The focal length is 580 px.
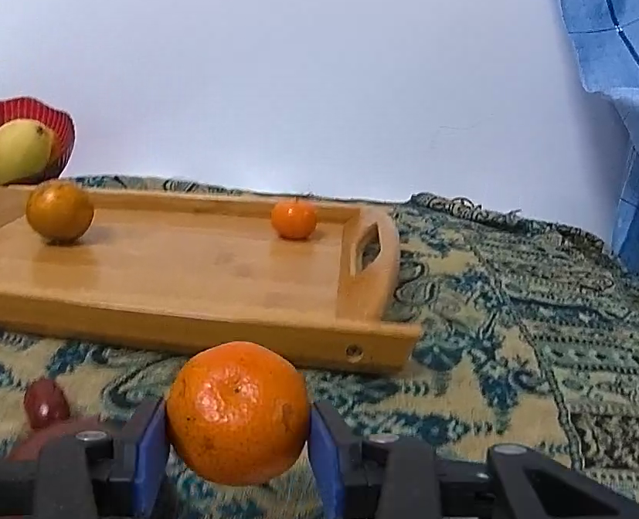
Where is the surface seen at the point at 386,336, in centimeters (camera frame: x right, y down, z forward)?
(3.3, 3.7, 27.7)

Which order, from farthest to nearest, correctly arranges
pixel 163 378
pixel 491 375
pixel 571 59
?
1. pixel 571 59
2. pixel 491 375
3. pixel 163 378

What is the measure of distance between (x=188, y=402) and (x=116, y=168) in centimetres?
77.2

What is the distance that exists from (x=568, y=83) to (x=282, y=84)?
40.9cm

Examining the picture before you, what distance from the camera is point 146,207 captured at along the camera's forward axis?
522mm

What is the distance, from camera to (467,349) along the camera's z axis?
0.323 m

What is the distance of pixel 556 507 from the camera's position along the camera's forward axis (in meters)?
0.081

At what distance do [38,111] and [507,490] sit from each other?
79.2 centimetres

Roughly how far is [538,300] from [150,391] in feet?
0.946

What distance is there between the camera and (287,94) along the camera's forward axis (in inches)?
30.75

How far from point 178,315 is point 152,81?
60.7 cm

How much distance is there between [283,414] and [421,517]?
0.063 metres

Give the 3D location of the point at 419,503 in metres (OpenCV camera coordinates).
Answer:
(0.015, 0.035, 0.077)

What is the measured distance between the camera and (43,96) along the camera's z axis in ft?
2.639

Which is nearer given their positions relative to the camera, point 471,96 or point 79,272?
point 79,272

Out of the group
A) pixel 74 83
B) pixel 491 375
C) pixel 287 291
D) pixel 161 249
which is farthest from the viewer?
pixel 74 83

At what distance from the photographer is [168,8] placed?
2.475 ft

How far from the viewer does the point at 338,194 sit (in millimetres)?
812

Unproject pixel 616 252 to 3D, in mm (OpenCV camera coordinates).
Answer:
(417, -11, 728)

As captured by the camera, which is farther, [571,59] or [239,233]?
[571,59]

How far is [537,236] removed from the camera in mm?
602

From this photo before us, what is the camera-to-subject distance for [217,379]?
0.436ft

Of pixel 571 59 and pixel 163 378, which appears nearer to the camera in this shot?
pixel 163 378
